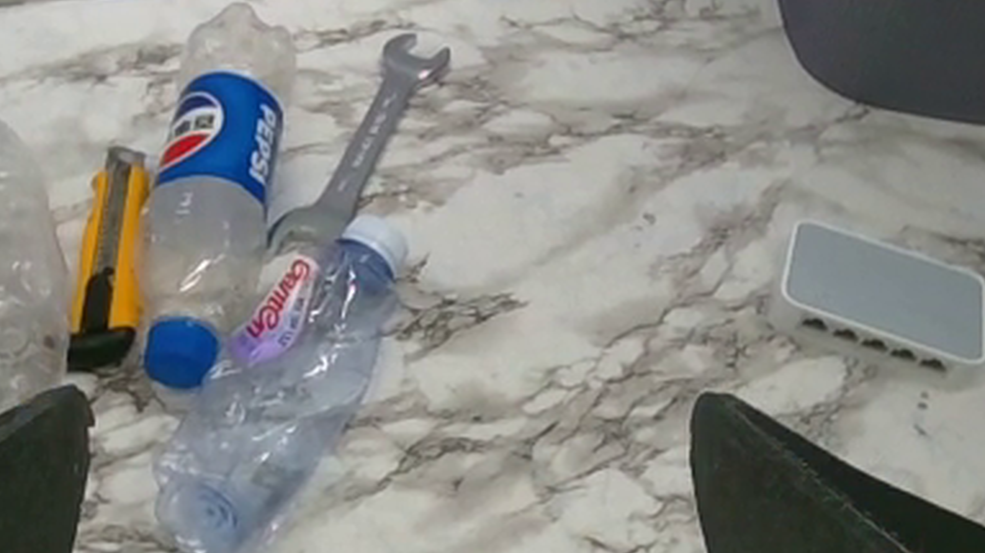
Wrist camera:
Question: Turn this photo upside down. Is the gripper then to the left or right of the wrench at <309, 225>?
Answer: left

Question: With pixel x increasing to the right, is the image centre's x minus the wrench at <309, 225>'s x-coordinate positive or negative?
Answer: positive

